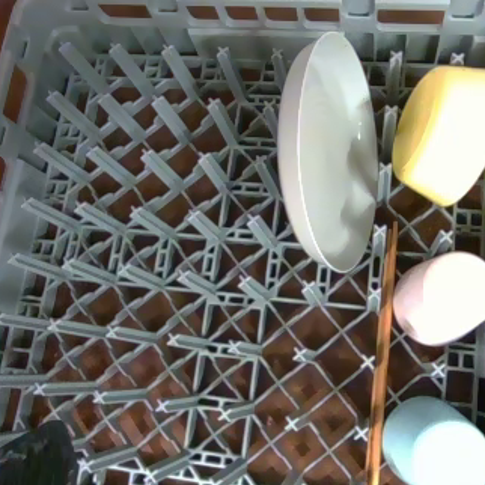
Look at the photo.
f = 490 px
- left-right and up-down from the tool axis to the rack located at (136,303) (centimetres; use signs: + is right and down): (-17.9, 17.0)
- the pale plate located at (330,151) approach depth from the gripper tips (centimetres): 36.0
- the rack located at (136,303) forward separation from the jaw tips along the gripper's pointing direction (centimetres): 35.2
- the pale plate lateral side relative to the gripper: right
